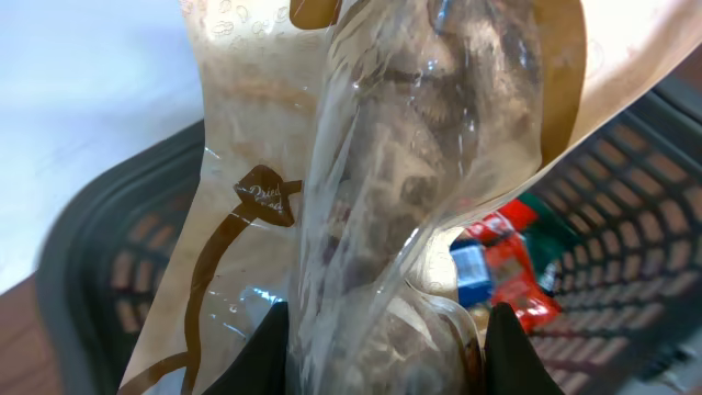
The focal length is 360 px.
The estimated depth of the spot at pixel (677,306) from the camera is 236 millimeters.
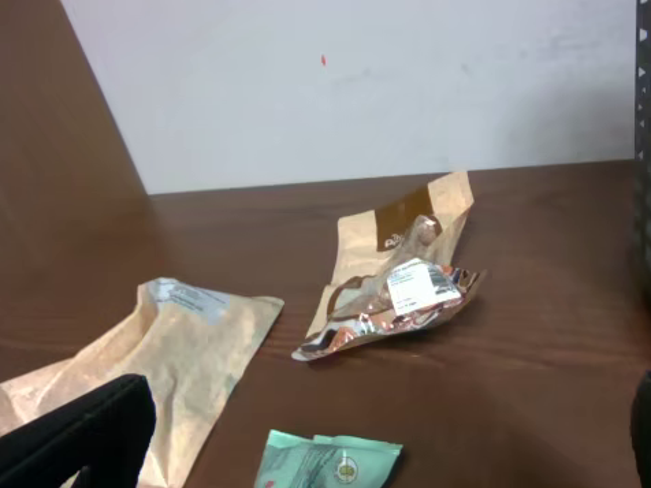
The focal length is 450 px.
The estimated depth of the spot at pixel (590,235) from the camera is 412 millimeters.
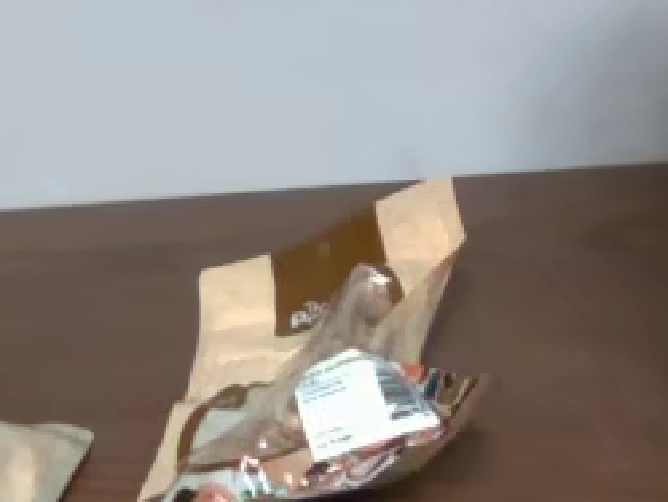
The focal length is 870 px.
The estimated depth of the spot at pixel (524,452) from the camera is 368 millimeters.
